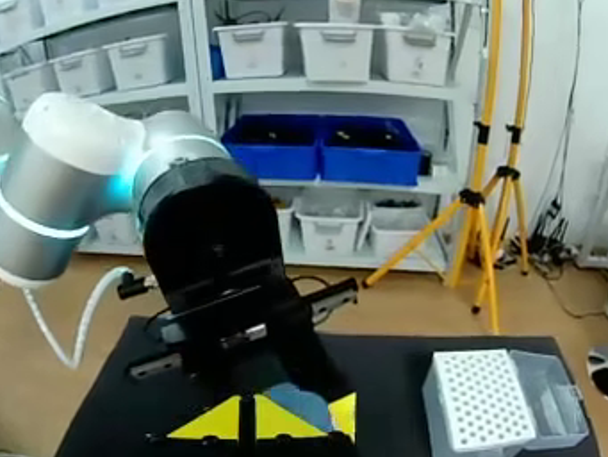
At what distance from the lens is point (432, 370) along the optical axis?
0.40 m

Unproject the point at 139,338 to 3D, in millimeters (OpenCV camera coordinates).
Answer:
(-240, 160, 499)

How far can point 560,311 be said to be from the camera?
166.1 centimetres

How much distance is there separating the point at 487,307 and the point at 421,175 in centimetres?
71.9

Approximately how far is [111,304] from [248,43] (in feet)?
4.54

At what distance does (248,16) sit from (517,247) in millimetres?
1995

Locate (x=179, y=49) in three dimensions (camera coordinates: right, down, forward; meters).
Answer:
(-0.571, -0.886, 1.610)

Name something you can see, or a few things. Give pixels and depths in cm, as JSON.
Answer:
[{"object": "white tip box", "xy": [485, 404], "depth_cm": 33.7}]

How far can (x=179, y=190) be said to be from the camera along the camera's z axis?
15.8 cm

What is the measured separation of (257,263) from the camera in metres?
0.19

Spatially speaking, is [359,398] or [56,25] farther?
[56,25]

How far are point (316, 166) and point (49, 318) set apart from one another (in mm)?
1513

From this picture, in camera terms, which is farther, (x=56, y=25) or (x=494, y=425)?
(x=56, y=25)

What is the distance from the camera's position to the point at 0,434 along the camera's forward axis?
0.95 m

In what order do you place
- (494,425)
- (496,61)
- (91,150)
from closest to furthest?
(91,150), (494,425), (496,61)

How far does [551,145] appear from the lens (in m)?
1.89

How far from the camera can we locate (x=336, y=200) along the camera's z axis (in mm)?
1894

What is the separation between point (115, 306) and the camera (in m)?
1.67
